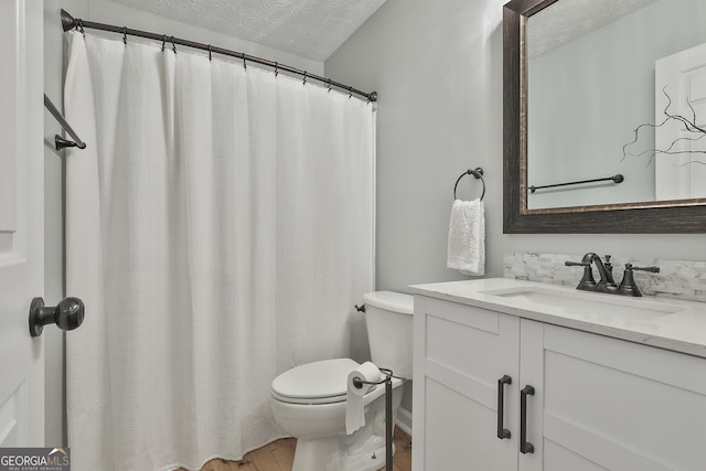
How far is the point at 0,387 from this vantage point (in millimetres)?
385

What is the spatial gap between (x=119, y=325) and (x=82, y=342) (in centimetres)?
14

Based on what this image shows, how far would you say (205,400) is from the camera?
1598mm

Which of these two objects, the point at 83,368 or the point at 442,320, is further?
the point at 83,368

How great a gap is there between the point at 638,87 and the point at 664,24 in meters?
0.17

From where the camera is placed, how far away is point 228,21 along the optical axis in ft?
7.04

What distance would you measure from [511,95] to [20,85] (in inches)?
56.1

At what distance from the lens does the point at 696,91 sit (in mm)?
937

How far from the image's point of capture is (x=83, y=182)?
1.35 m

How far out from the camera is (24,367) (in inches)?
18.5

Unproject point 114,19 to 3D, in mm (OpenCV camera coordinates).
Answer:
(-1341, -1214, 1959)

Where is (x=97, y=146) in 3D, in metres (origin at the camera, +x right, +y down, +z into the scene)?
(-1.04, -0.36, 1.42)

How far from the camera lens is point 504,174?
1.38 m

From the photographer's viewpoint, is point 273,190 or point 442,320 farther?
point 273,190

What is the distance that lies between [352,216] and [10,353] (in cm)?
169

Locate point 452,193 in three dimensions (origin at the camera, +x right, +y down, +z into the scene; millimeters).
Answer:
(468, -197, 1637)

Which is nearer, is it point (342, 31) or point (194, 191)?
point (194, 191)

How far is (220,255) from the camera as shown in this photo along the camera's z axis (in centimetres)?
165

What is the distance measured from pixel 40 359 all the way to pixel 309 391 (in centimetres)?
102

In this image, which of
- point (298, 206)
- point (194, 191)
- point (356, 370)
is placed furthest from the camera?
point (298, 206)

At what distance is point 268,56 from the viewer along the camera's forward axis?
8.01 ft

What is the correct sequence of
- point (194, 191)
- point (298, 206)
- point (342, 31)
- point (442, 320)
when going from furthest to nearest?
point (342, 31)
point (298, 206)
point (194, 191)
point (442, 320)

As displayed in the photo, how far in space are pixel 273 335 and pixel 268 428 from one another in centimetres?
46
